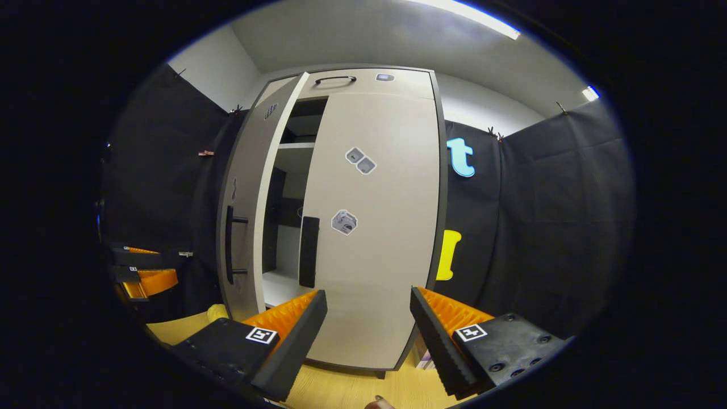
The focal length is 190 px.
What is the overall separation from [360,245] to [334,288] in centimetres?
9.9

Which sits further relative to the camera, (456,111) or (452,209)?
(456,111)

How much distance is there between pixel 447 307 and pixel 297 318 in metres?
0.100

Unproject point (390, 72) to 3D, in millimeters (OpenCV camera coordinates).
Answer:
(69, -419, 353)

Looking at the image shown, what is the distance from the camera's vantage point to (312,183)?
0.287 m

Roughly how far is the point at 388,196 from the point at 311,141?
0.516 meters

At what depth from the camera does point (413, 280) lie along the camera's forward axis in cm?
27.8

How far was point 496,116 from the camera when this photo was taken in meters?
1.041

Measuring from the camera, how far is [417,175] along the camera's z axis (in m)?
0.291

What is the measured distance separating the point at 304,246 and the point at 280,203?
1.385 ft

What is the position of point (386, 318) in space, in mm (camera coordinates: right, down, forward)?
(40, 227, 273)

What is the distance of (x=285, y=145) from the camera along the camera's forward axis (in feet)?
1.272

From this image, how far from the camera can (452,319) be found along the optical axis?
0.081m

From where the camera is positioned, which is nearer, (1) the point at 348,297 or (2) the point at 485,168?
(1) the point at 348,297

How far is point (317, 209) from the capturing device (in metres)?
0.284

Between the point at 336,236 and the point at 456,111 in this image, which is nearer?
the point at 336,236

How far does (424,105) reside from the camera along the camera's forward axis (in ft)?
1.008

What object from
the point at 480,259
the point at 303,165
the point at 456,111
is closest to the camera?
the point at 303,165

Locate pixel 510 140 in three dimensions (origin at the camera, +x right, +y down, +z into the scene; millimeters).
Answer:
(954, -508, 813)

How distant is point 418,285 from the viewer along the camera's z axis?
277mm

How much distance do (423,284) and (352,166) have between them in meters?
0.260

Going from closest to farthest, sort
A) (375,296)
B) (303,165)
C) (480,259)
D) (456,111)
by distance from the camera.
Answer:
(375,296)
(303,165)
(480,259)
(456,111)

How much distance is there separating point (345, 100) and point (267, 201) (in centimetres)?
43.5
